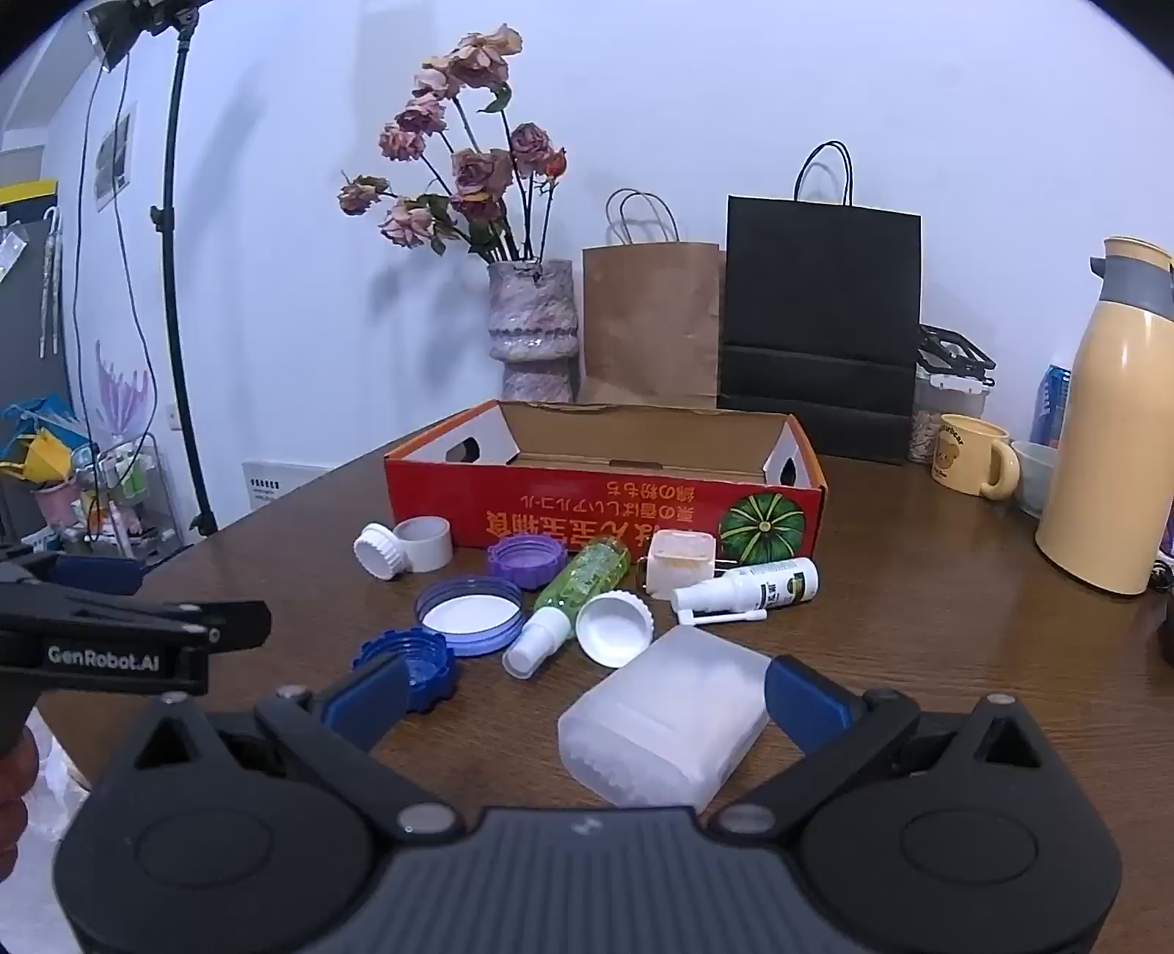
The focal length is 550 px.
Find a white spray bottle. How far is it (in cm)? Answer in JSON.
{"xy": [748, 588], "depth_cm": 32.7}
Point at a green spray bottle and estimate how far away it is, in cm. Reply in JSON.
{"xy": [571, 595], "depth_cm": 31.2}
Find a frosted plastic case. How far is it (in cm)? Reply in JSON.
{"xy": [664, 727], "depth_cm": 19.7}
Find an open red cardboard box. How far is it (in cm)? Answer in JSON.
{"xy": [602, 507], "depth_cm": 38.4}
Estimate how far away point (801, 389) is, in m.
0.650
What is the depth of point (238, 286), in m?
1.041
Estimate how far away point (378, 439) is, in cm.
106.8
